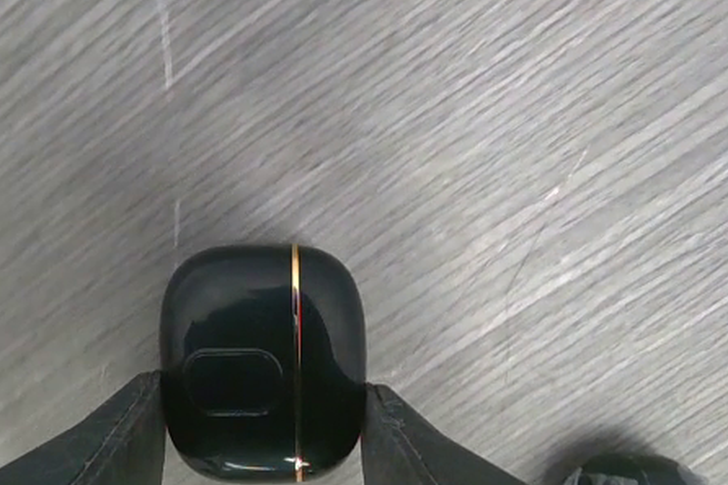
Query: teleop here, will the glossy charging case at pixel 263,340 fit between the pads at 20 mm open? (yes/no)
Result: No
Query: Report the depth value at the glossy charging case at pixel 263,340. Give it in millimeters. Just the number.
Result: 132
